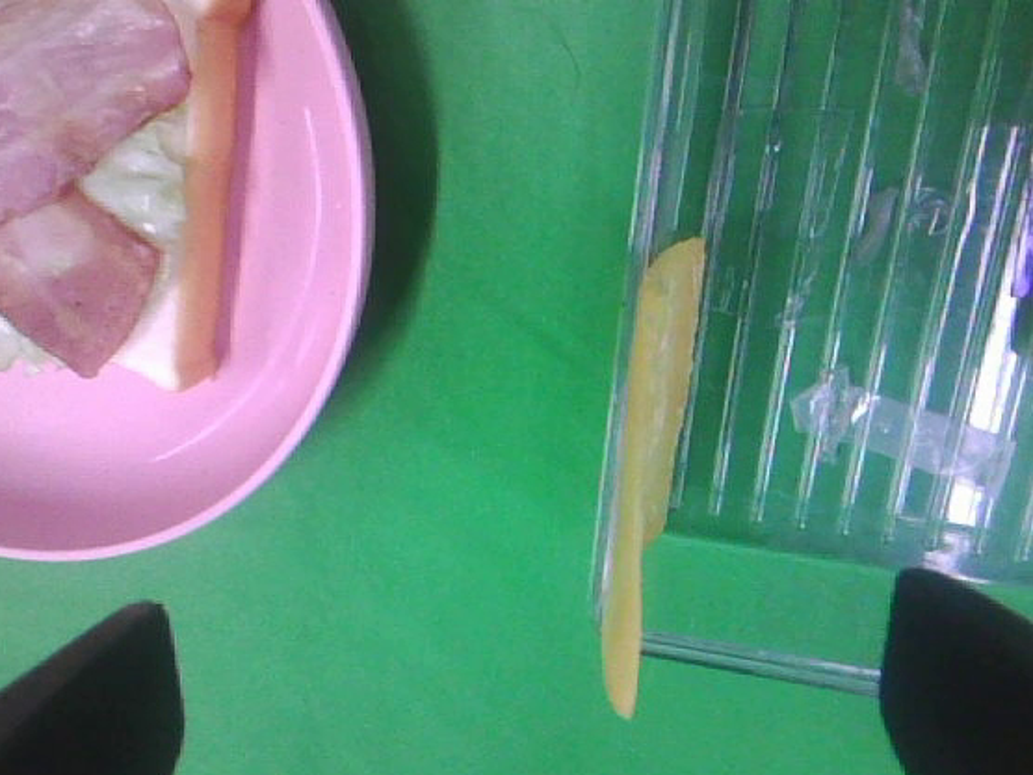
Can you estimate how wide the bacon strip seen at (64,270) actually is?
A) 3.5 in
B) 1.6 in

B

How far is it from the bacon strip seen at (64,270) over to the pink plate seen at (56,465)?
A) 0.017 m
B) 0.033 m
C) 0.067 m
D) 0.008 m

C

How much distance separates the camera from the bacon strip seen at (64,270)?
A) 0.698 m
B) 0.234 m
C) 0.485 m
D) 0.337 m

B

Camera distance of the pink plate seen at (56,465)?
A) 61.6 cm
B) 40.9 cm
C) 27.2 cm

C

